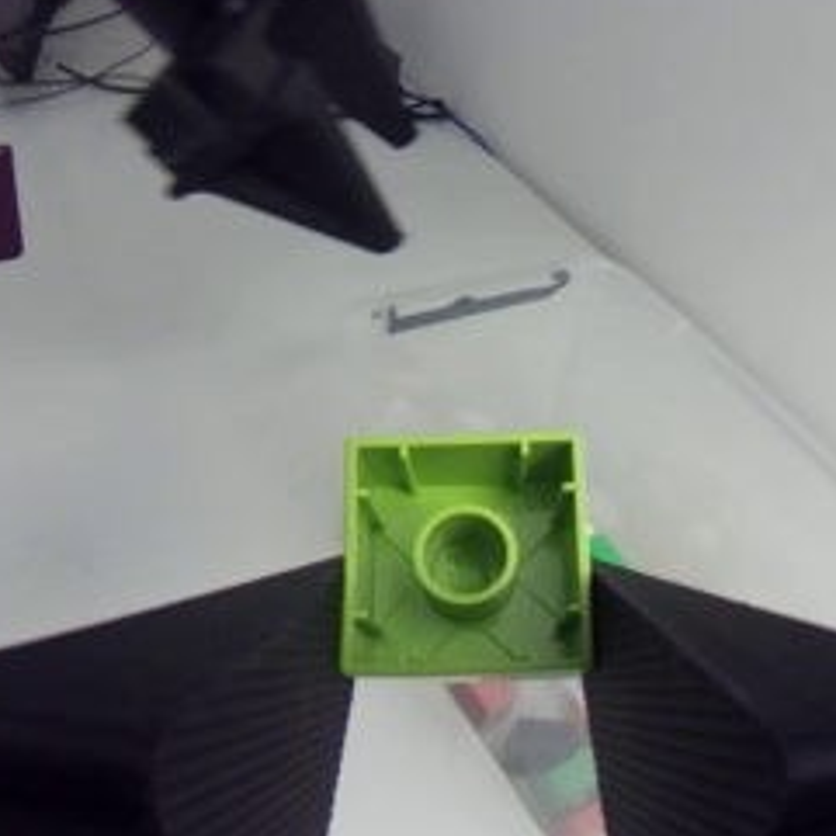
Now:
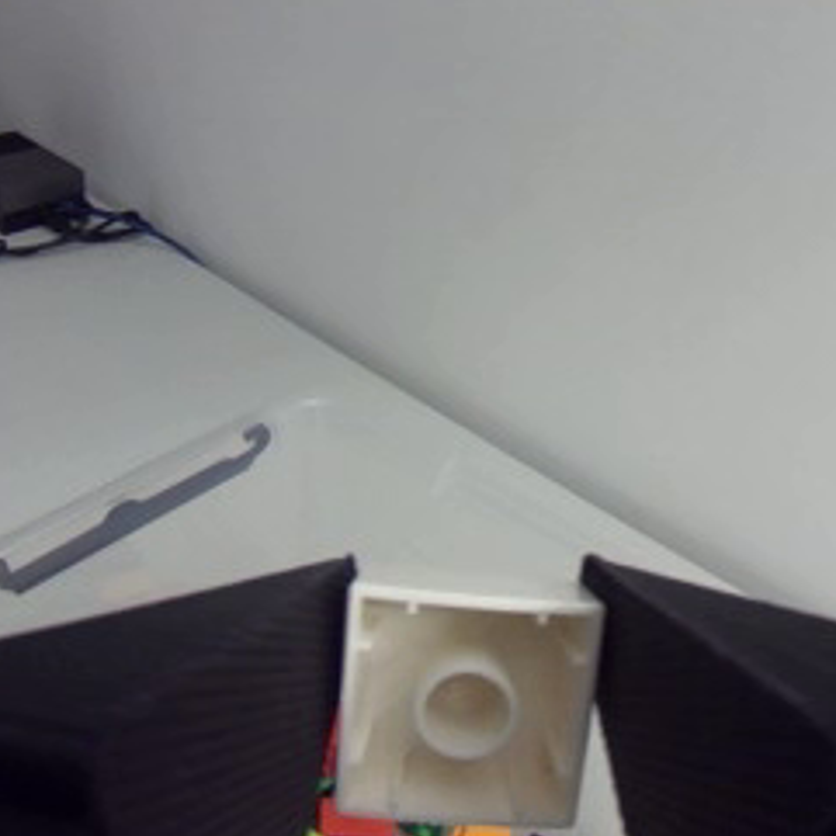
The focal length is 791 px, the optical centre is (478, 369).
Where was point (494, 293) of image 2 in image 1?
[731, 228]
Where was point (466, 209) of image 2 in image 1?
[722, 158]
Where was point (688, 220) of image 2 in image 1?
out of view
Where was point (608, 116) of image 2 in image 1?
out of view
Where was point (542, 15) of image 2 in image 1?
[807, 22]
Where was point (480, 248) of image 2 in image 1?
[727, 190]
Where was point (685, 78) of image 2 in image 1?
out of view
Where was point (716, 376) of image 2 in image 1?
out of view
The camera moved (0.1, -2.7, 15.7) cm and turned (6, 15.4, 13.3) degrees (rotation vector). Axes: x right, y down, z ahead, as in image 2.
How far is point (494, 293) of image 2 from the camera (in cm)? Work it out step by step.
In image 1: (731, 228)
Lens distortion: too large to triangulate
Estimated depth ≈ 57.9 cm
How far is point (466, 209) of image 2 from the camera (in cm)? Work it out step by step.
In image 1: (722, 158)
Lens distortion: too large to triangulate
Estimated depth ≈ 56.9 cm
